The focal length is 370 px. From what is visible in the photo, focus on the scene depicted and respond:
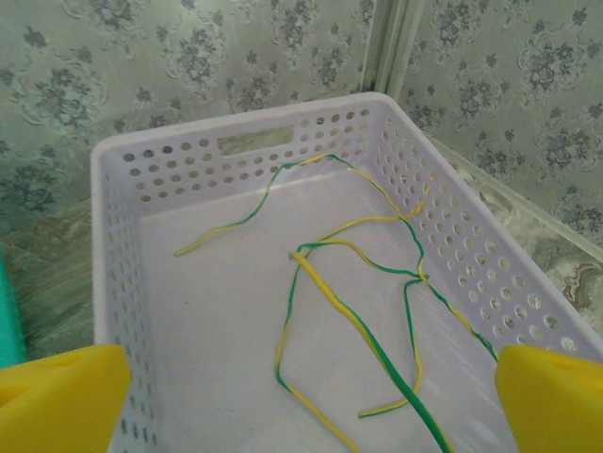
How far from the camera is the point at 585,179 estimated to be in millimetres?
388

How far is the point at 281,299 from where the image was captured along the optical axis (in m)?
0.293

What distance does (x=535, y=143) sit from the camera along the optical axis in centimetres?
41.1

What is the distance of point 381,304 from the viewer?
0.967 ft

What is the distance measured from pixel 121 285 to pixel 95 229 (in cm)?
3.8

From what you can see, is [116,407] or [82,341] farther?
[82,341]

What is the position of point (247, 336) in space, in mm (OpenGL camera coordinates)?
(-43, -81, -273)

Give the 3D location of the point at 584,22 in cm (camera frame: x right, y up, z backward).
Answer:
(24.9, 18.3, -32.7)

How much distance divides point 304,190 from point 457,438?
238 mm

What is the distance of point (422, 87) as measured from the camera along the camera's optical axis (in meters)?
0.489

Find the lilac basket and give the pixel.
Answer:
(189, 160)

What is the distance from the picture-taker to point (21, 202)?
0.314 metres

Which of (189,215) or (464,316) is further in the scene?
(189,215)

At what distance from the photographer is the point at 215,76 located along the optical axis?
36.1cm

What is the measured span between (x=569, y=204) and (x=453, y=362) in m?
0.268

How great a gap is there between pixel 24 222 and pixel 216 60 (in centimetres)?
22.7

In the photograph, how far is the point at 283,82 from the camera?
42.5 cm

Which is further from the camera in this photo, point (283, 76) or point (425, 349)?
point (283, 76)
